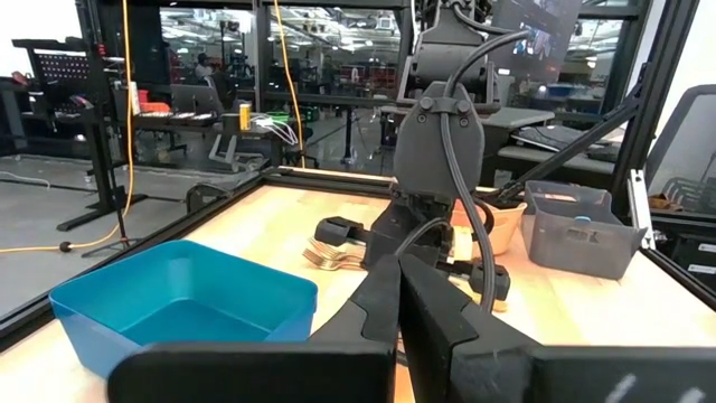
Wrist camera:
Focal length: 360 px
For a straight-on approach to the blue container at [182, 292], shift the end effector 205mm to the left and 167mm down.
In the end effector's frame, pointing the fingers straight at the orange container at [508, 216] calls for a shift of 195mm to the right and 133mm down.
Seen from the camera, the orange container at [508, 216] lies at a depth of 507mm.
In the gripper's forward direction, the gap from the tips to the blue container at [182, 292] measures 238mm.
